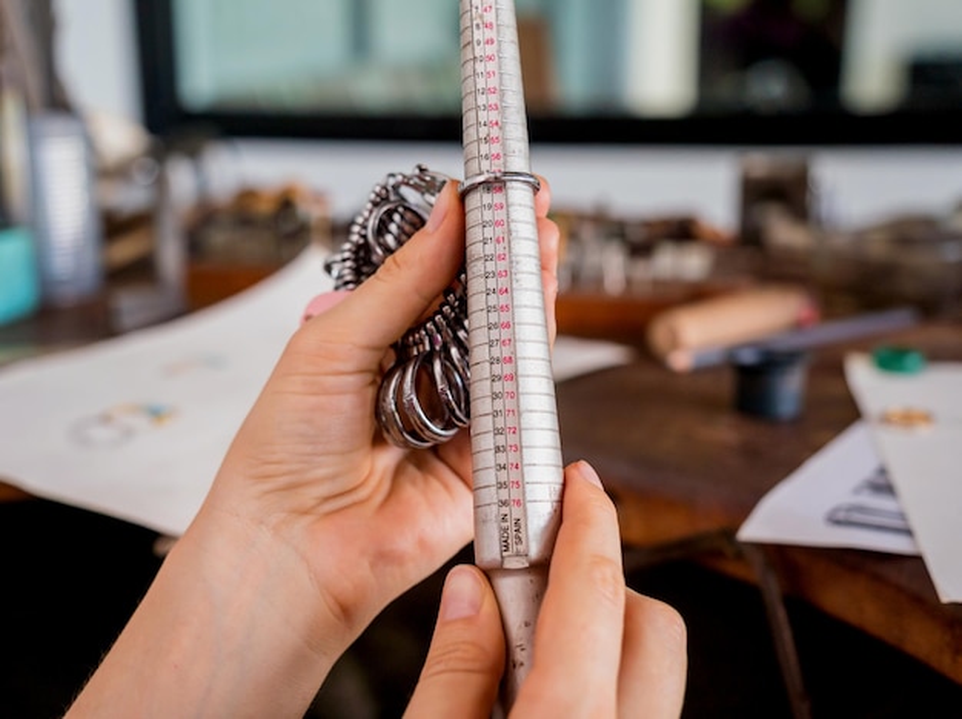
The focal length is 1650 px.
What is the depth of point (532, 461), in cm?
39.4
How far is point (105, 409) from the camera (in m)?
0.619
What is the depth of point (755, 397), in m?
0.595
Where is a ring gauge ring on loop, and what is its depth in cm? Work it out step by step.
Pixel: (431, 334)
Edges: (391, 174), (431, 444)
Size in pixels = sqrt((431 - 391)^2 + (444 - 174)^2) = 273 px
Real size: about 7.6 cm
Depth = focal length * real size / size in pixels = 1650 * 7.6 / 273 = 45.9 cm
